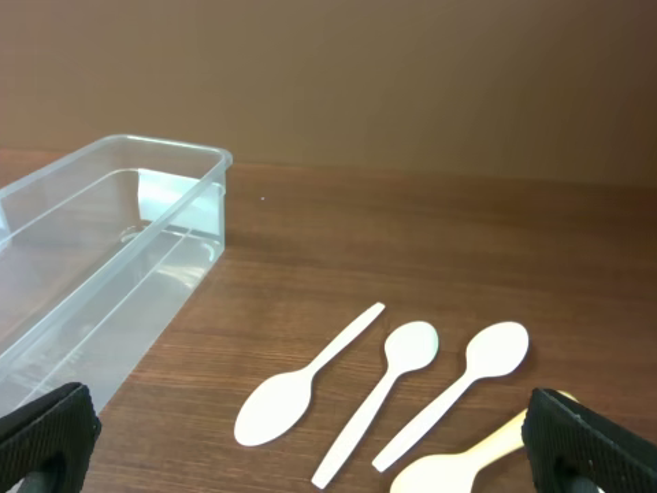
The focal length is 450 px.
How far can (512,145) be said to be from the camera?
0.619 m

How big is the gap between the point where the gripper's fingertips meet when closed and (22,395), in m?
0.189

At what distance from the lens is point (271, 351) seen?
33.9 cm

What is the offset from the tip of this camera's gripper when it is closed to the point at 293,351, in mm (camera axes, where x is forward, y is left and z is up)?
(246, 23, -46)

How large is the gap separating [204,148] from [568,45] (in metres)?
0.458

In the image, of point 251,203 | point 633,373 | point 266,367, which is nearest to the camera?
point 266,367

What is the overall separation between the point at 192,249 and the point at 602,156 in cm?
57.2

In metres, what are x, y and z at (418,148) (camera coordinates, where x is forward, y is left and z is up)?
(0.620, -0.123, 0.136)

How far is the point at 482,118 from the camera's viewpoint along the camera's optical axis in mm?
598

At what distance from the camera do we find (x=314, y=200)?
54.4cm

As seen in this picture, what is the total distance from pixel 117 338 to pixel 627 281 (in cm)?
46.9

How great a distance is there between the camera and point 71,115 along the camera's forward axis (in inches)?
23.11

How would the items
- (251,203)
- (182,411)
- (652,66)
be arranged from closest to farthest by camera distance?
1. (182,411)
2. (251,203)
3. (652,66)

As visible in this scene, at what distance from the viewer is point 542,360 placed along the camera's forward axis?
35.4 cm

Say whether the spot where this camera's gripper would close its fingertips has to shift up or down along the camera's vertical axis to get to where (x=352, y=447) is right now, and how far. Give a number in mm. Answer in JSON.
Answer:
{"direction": "down", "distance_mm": 91}

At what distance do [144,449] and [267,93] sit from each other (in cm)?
44.9

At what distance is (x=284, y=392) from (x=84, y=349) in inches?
5.13

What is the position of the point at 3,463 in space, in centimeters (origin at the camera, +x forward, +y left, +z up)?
(6.5, 5.0, -3.3)

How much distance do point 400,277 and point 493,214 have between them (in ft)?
0.634

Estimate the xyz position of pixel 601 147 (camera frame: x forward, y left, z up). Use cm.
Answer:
(62.2, -37.5, 13.7)

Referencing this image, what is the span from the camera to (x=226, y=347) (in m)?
0.337

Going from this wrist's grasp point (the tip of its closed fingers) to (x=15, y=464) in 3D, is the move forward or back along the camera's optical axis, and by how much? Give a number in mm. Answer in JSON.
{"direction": "back", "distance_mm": 27}

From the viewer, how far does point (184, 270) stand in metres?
0.373

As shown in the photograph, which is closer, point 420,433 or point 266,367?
point 420,433

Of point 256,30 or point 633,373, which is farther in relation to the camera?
point 256,30

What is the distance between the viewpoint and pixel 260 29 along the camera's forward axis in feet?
1.741

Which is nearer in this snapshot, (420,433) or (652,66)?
(420,433)
